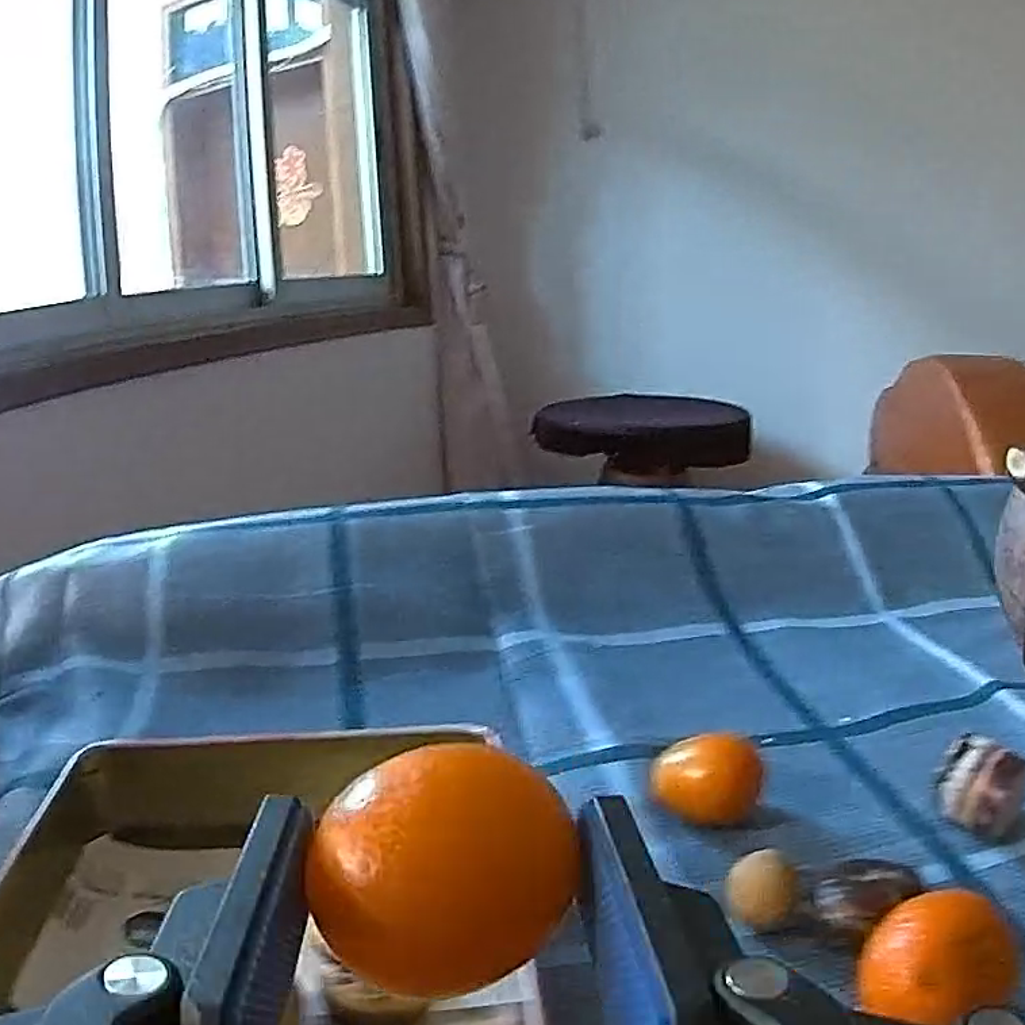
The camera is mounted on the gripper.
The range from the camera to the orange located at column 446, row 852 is 4 in.
